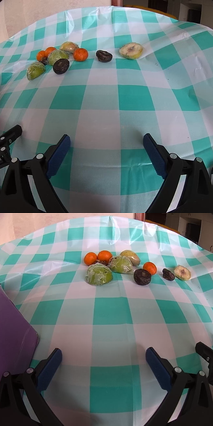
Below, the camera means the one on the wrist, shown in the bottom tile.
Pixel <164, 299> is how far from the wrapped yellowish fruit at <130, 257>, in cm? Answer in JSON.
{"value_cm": 14.3}

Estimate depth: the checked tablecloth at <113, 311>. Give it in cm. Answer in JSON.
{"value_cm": 15.4}

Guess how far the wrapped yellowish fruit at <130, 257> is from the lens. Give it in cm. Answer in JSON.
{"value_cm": 22.5}

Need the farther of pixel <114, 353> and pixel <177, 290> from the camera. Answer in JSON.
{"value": "pixel <177, 290>"}

